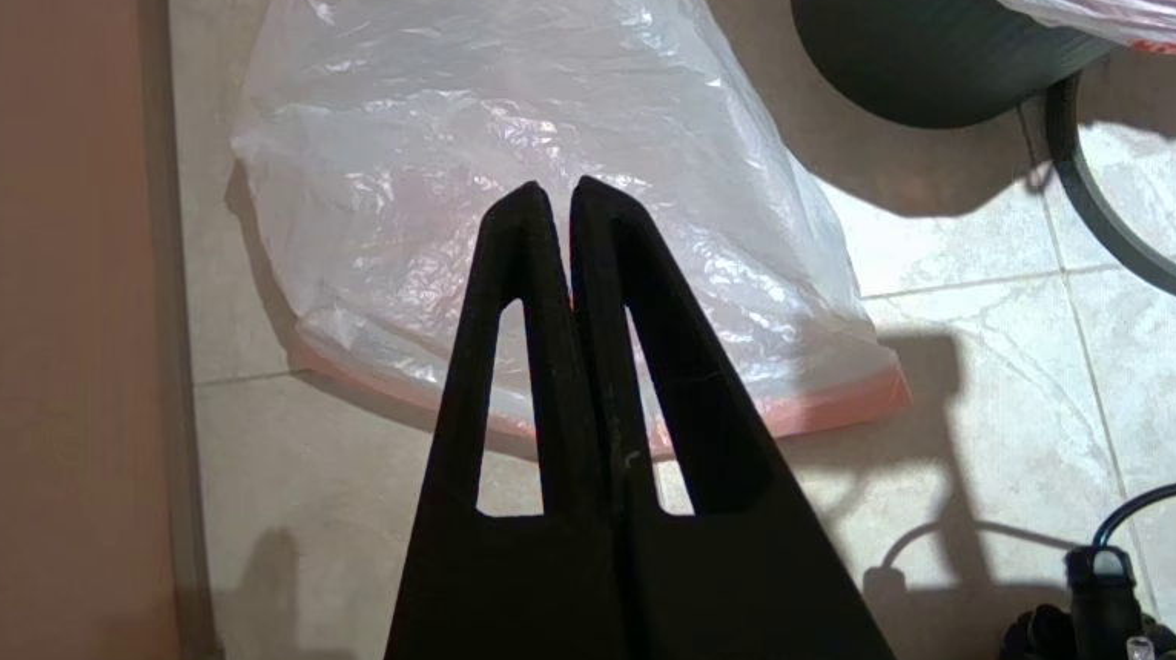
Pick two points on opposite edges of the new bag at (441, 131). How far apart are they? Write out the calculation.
True span ≈ 32.0 cm
Opposite edges: (233, 125), (782, 141)
Apparent span = √((782 − 233)² + (141 − 125)²) = 549 px
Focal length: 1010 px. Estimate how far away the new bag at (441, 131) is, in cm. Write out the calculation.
Depth = focal length × true span ÷ apparent span = 1010 × 32.0 ÷ 549 = 58.9 cm
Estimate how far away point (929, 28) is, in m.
0.588
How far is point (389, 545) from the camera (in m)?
0.654
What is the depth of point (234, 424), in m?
0.656
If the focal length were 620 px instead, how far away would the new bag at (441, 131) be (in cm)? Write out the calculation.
Depth = focal length × true span ÷ apparent span = 620 × 32.0 ÷ 549 = 36.1 cm
